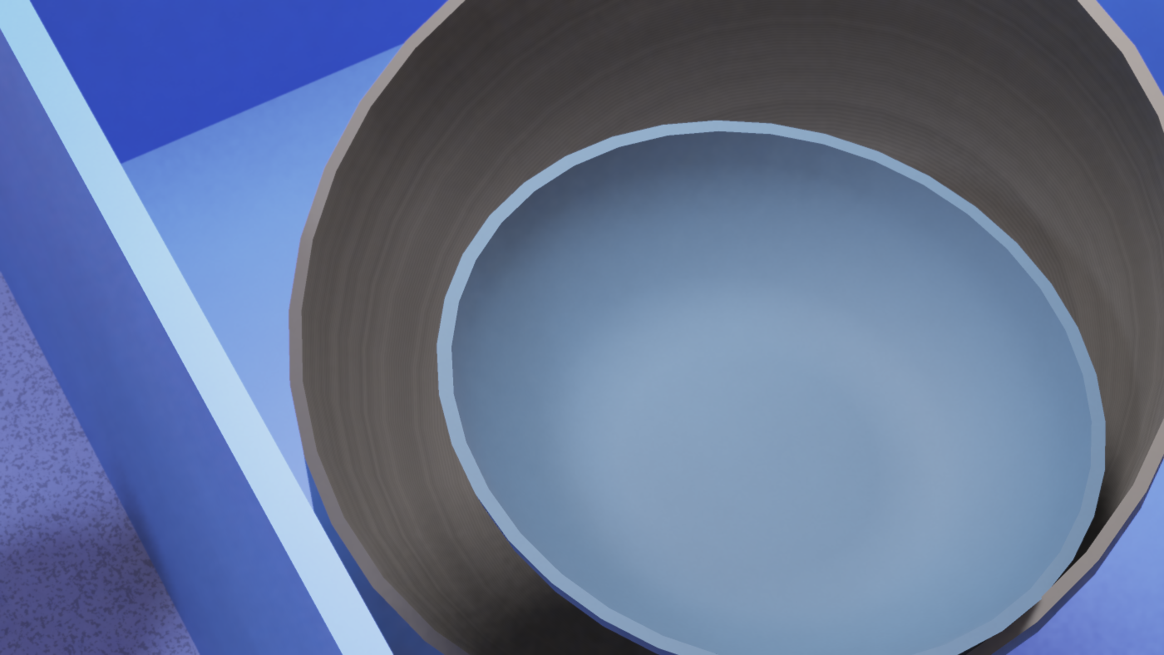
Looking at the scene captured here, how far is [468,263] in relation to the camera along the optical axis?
2.238ft

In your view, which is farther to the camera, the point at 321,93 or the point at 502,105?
the point at 321,93

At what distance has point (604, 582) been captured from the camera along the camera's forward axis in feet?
2.188

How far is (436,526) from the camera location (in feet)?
2.403

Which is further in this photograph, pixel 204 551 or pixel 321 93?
pixel 321 93

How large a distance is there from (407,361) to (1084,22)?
0.170m

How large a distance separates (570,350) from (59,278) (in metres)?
0.148

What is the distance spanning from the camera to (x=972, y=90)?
2.455ft

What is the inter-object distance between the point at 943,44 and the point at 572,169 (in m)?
0.100

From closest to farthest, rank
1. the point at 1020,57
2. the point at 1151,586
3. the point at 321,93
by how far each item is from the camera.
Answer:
1. the point at 1020,57
2. the point at 1151,586
3. the point at 321,93

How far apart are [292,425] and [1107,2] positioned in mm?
248

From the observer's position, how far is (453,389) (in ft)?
2.175

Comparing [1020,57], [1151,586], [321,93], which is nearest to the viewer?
[1020,57]

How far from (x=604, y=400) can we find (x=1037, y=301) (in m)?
0.095

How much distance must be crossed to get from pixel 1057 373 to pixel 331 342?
6.27 inches

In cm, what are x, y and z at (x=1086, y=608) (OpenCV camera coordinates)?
(13.0, 7.3, 85.4)

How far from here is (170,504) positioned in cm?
77.1

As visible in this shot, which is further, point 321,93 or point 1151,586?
point 321,93

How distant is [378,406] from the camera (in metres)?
0.739

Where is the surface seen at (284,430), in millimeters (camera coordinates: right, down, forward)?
(-80, 28, 887)

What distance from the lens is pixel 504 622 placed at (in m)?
0.719

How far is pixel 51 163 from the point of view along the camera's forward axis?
70.5cm

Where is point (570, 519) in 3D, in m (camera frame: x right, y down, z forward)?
(-0.002, 0.040, 0.679)
